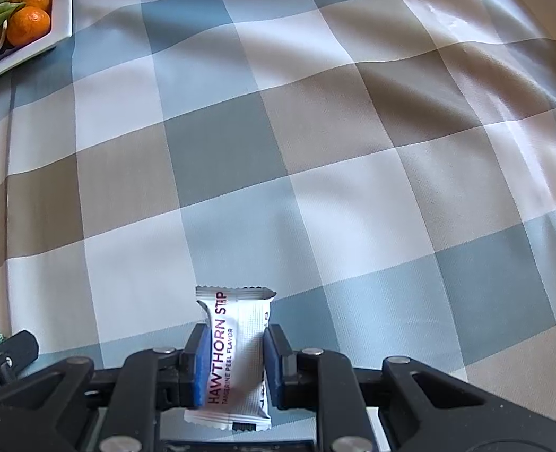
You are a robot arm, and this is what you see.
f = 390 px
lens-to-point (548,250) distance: 19.5 centimetres
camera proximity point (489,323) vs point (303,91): Point (489,323)
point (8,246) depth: 21.5 centimetres
